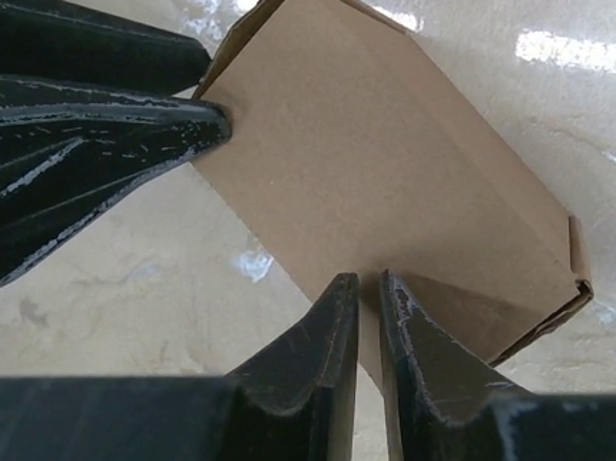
**need distance the point at column 36, row 338 to the box at column 361, row 172
Use mm.**
293

**What is the distance between the camera and the point at column 387, row 183? Use mm.**
147

**Which sits closer to the camera, the point at column 467, row 45 or the box at column 361, row 172, in this frame?**
box at column 361, row 172

**Could you estimate how far the point at column 612, row 404 is from the camera? Use mm.**
32

